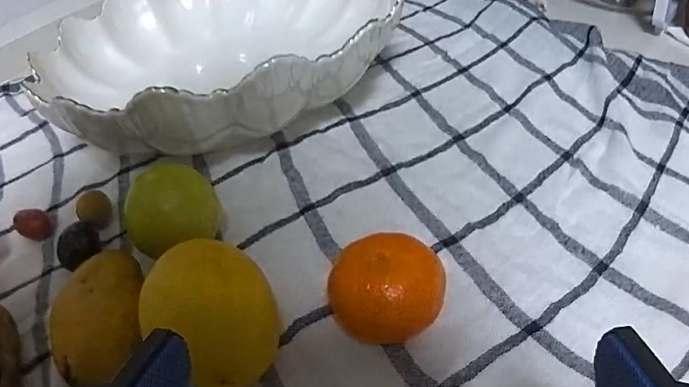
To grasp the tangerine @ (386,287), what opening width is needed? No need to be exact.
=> Probably around 5 cm.
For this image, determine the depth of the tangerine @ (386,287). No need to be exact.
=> I'd say 18 cm.
